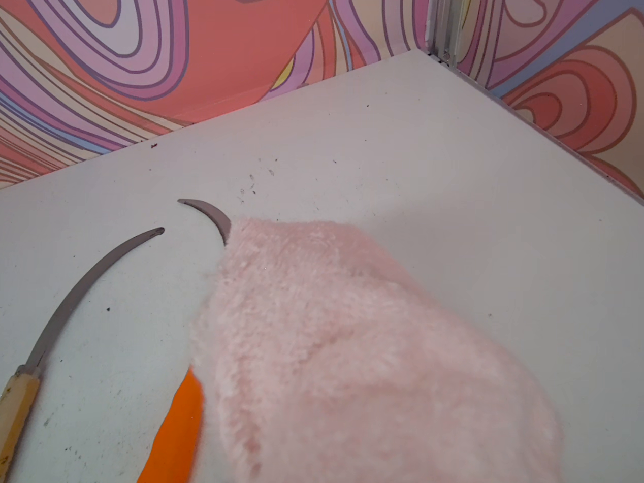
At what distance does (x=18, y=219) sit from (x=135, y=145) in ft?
0.562

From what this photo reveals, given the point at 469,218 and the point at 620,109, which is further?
the point at 620,109

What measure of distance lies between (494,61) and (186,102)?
453 mm

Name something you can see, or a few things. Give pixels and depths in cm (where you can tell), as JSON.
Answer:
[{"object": "pale pink rag", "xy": [352, 382]}, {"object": "orange-handled sickle", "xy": [168, 459], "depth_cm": 21.2}]

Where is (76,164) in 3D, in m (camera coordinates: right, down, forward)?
(-0.358, -0.104, 0.466)

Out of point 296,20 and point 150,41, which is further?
point 296,20

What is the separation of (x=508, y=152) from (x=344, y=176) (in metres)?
0.171

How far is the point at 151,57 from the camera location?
0.453m

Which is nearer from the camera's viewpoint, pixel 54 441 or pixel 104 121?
pixel 54 441

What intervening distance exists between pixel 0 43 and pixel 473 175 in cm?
57.4

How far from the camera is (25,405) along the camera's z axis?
0.249m

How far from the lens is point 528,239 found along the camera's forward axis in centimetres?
30.2

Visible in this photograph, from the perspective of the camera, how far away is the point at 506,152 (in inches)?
14.56

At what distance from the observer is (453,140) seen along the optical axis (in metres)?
0.396

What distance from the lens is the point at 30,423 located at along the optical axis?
0.250 m

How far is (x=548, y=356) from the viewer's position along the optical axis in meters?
0.242

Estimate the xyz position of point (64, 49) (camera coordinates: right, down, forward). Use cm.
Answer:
(-33.7, -23.3, 41.6)

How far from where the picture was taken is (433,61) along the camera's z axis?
1.677 feet
